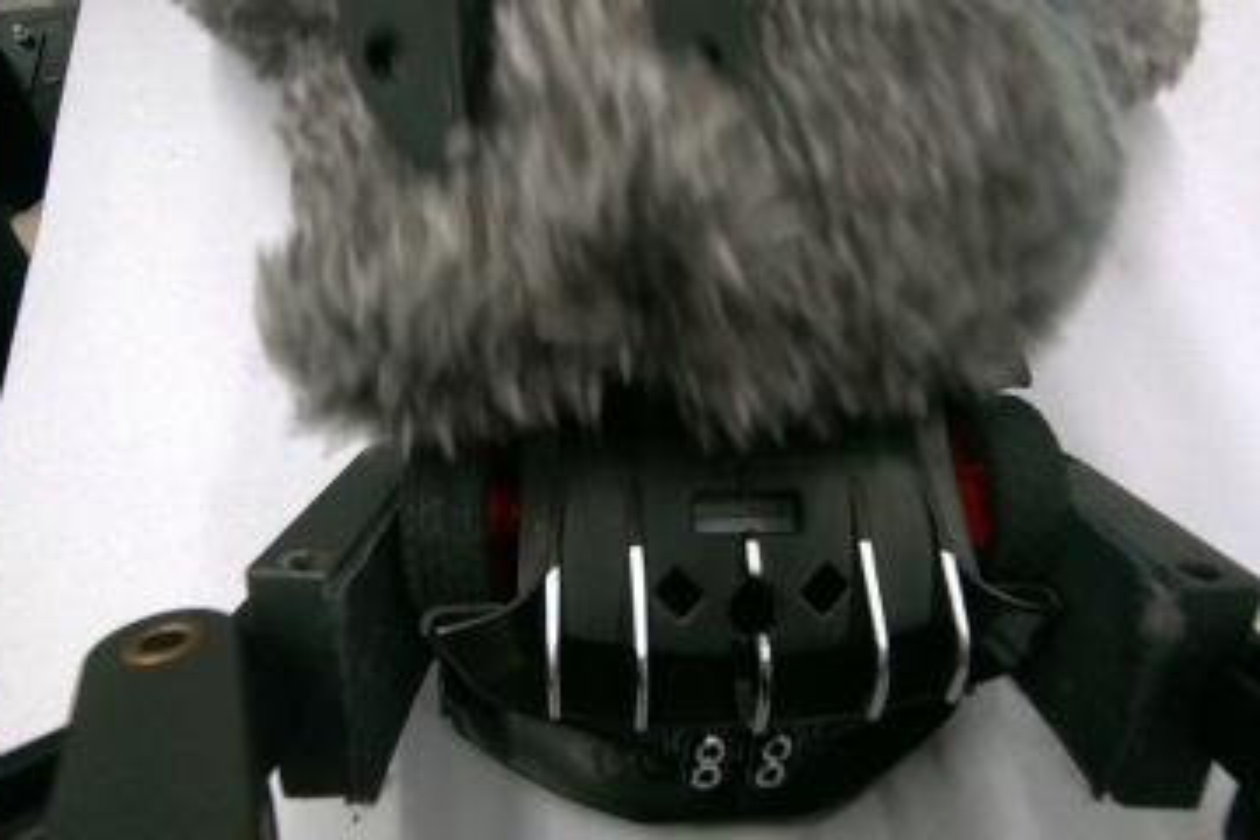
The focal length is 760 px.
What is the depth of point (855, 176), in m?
0.060
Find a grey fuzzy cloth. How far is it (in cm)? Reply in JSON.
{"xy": [785, 246], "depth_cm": 5.8}
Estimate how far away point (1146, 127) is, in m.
0.146
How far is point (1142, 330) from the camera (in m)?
0.125
